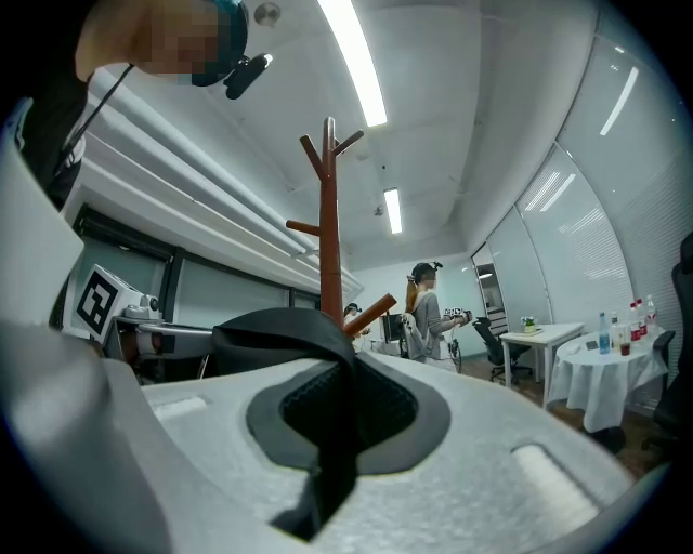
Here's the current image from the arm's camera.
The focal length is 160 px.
### How much distance separates the camera from pixel (295, 218)? [meters]
2.60 meters

### Find the distance between pixel (430, 176) and the camera. [meters]
2.63 meters

### How far from the camera would you say pixel (474, 339) is? [meters]
3.14 meters

### Looking at this photo, what's the depth of pixel (408, 327)? [meters]
1.22 meters

### What's the z-distance of pixel (462, 328) from the camera? [meters]
3.31 meters

### Determine the distance from pixel (489, 308) to pixel (448, 267). [meters]
1.44 meters

### Find the real distance, not the image one, between pixel (474, 339) and pixel (408, 327). [meters]
3.32 meters

